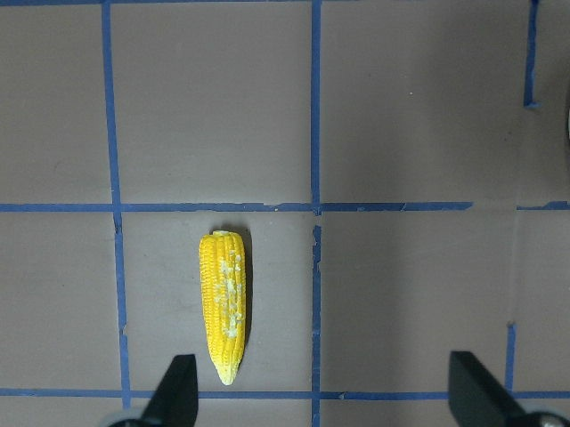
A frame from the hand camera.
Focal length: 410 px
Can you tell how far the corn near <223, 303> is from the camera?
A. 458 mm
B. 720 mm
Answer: A
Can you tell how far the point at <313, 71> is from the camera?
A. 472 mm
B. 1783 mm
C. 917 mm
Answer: A
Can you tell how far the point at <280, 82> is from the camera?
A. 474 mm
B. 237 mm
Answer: A
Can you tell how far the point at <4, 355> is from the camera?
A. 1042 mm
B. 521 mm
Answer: B
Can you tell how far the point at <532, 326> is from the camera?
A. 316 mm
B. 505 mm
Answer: B
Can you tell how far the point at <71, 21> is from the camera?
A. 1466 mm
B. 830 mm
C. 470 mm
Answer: C
